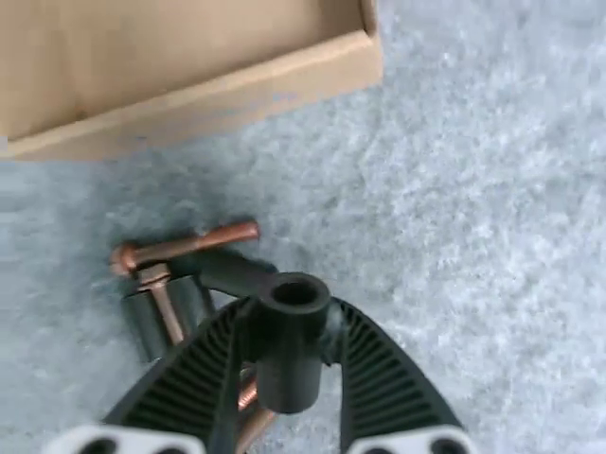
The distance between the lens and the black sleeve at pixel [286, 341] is 108 millimetres.
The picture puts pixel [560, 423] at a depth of 177 millimetres.
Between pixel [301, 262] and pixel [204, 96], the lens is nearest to pixel [204, 96].
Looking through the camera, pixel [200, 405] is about 84 millimetres away.
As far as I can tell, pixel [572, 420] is 176 millimetres from the camera.
